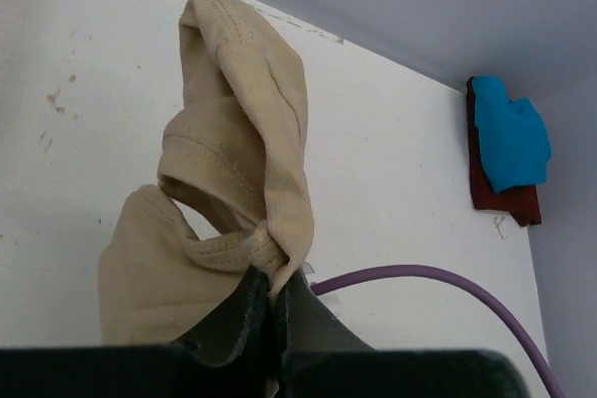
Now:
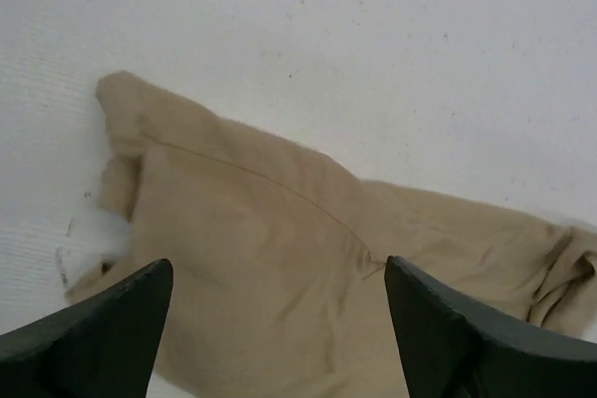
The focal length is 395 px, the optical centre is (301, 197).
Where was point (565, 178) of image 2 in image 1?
[383, 306]
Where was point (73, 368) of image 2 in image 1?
on the gripper
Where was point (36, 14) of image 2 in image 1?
out of view
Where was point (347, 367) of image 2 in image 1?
out of view
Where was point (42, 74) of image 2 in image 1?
out of view
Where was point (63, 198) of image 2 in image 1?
out of view
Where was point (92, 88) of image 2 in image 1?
out of view
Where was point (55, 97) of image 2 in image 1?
out of view
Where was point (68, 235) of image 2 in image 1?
out of view
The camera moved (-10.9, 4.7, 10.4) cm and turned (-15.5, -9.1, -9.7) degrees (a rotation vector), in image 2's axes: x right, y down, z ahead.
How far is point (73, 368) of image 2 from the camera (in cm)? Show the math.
In image 1: it moves with the camera, so can't triangulate
Depth ≈ 8.1 cm
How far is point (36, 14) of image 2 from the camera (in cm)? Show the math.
In image 1: out of view, so can't triangulate
Depth ≈ 23.5 cm
